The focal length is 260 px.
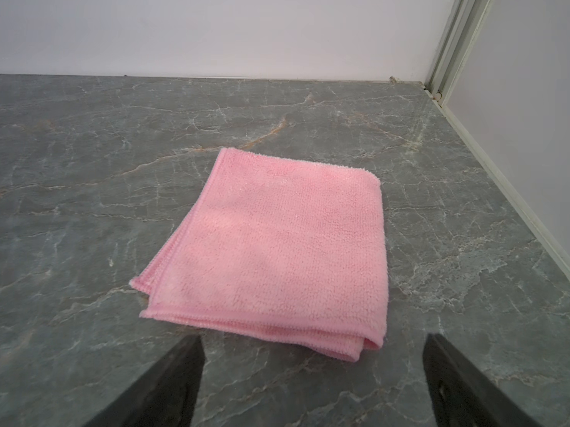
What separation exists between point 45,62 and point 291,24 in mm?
343

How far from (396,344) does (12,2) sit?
54.3 cm

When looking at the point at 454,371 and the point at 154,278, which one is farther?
the point at 154,278

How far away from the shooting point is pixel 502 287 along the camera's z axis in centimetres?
18.1

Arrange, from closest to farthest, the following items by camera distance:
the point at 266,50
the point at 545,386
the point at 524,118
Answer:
the point at 545,386, the point at 524,118, the point at 266,50

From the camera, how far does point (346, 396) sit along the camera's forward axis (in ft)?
0.478

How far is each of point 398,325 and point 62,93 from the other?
0.464 metres

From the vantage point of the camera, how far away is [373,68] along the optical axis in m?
0.399

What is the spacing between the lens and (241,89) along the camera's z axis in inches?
14.53

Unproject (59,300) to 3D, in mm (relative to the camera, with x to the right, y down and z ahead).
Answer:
(-147, 53, 186)

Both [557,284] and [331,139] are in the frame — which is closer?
[557,284]

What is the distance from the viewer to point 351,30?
14.37 inches

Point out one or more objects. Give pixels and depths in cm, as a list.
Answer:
- folded pink cloth (279, 251): 19.6 cm

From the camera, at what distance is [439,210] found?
22.7 cm

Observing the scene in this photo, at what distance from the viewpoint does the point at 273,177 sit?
0.792 ft

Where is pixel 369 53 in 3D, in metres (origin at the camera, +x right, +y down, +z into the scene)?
(0.132, -0.232, 0.384)

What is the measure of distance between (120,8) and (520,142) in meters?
0.519

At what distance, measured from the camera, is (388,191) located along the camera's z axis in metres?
0.242
